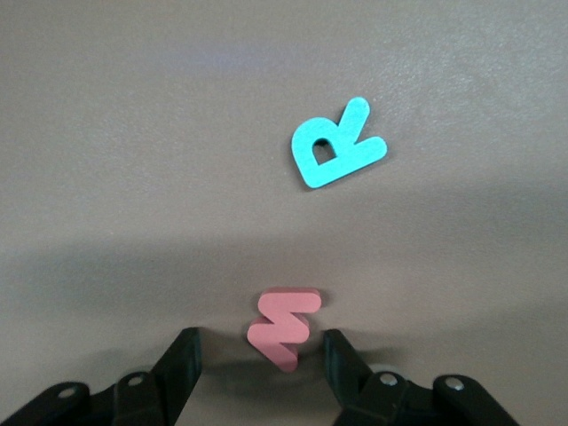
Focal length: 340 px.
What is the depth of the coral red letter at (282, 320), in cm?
14.8
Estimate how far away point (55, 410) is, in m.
0.096
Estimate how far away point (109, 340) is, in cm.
15.6
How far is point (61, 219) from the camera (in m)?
0.150
